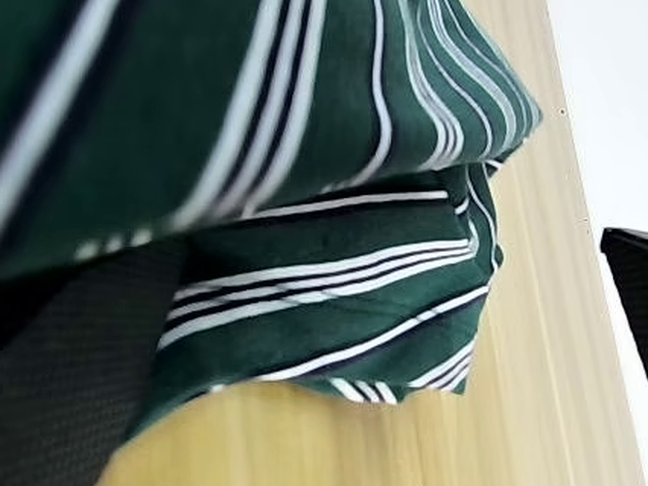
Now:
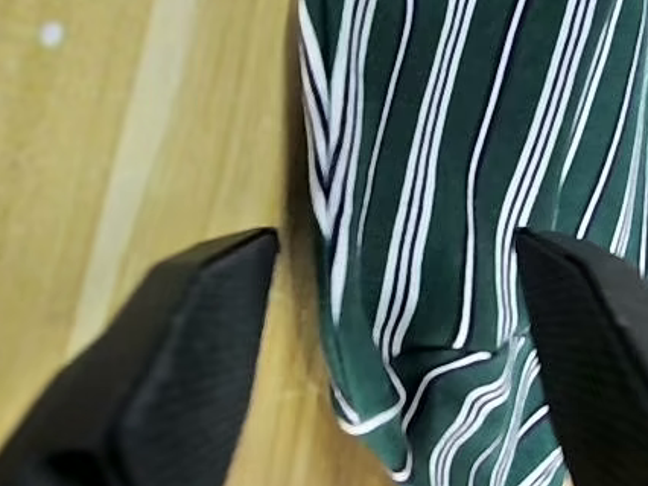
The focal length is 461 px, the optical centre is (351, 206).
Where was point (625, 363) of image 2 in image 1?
on the gripper
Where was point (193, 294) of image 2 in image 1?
on the gripper
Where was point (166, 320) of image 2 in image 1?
on the gripper
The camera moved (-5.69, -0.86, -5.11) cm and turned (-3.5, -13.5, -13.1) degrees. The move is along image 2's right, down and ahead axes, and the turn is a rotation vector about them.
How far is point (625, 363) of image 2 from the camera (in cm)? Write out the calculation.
Match in image 1: it moves with the camera, so can't triangulate
Estimated depth ≈ 6.2 cm
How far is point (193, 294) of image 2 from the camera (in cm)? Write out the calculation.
Match in image 1: it moves with the camera, so can't triangulate
Estimated depth ≈ 6.7 cm
